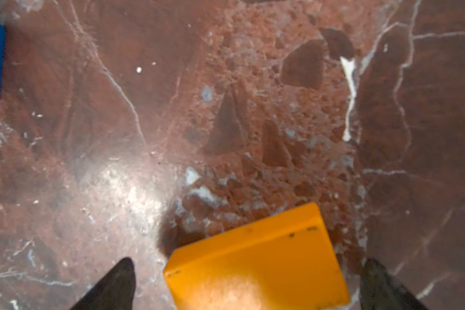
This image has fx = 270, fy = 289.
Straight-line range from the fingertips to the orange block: 0.8 cm.
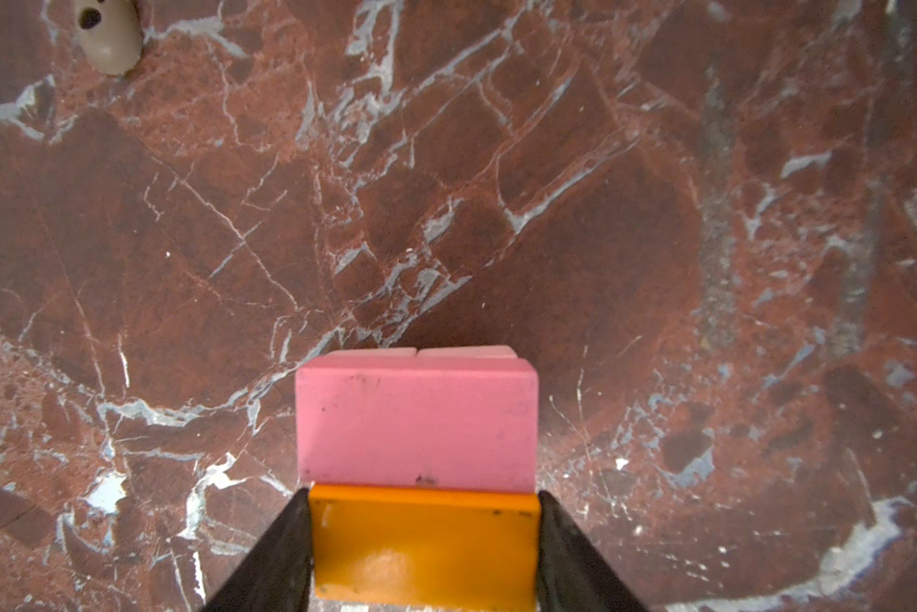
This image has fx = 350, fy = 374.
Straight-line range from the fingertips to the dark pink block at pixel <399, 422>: 2.6 cm.
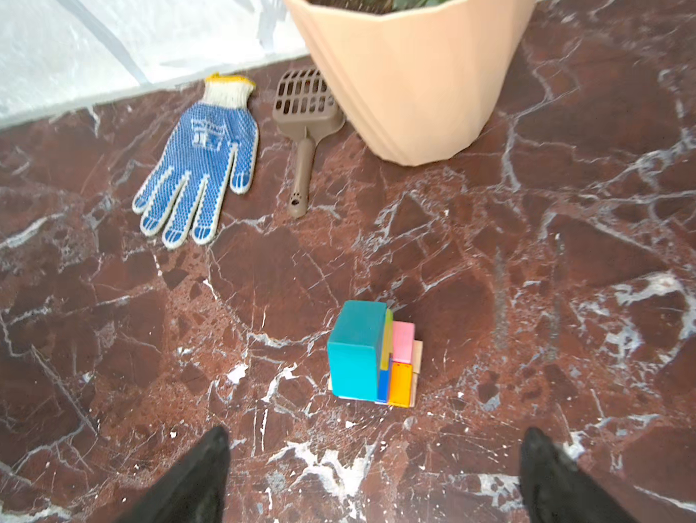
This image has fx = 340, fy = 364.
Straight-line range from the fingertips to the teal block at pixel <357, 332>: 12.0 cm.
